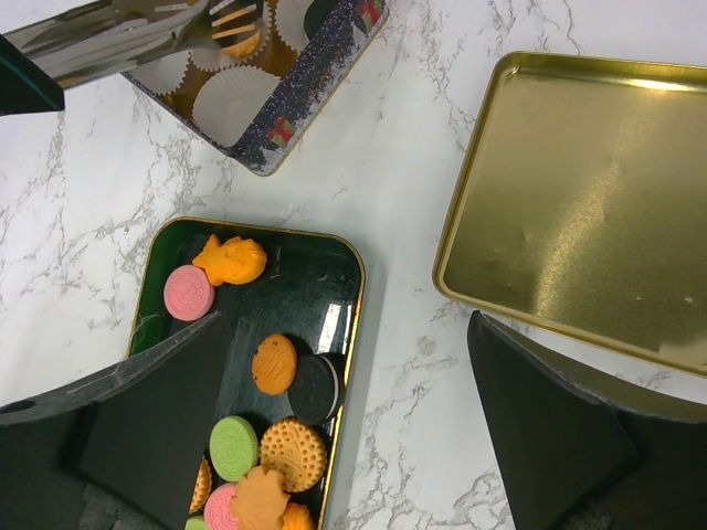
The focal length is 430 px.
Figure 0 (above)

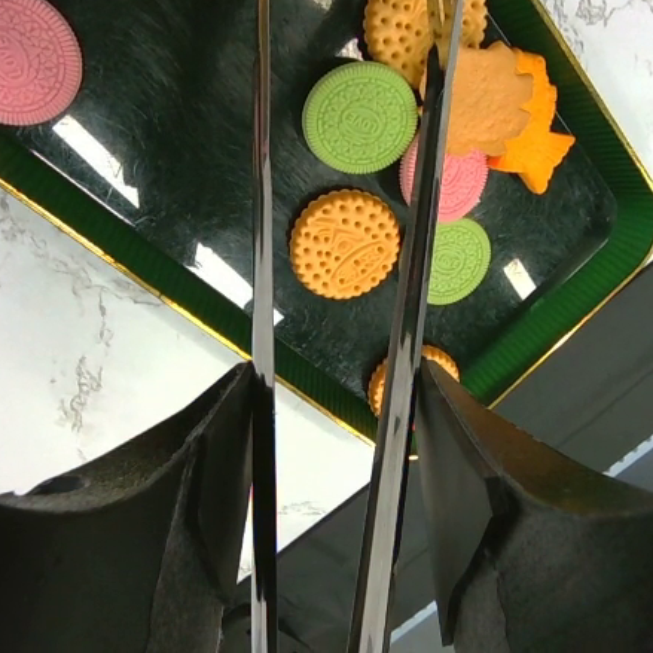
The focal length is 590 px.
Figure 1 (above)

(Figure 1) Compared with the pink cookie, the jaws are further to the right in the image.
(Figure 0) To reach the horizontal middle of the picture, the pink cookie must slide right.
